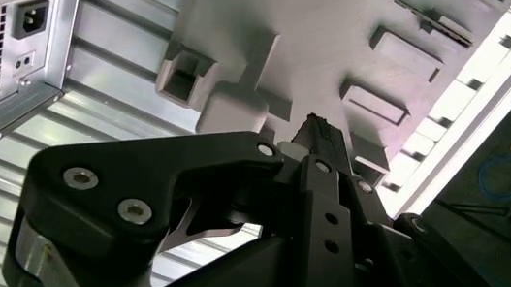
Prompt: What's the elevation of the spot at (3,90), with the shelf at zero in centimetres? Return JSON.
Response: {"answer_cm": 6.2}

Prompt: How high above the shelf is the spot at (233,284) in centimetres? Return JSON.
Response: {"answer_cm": 25.8}

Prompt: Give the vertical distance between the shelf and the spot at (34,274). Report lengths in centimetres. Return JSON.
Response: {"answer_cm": 25.5}

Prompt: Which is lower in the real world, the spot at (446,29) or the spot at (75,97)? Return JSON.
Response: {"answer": "spot at (75,97)"}

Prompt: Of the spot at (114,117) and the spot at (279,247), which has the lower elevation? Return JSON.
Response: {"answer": "spot at (114,117)"}

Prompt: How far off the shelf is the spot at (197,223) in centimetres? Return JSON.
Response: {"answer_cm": 22.6}

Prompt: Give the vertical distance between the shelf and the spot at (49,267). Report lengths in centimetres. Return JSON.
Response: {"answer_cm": 25.7}

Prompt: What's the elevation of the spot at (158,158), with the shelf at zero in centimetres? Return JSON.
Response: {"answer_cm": 23.1}

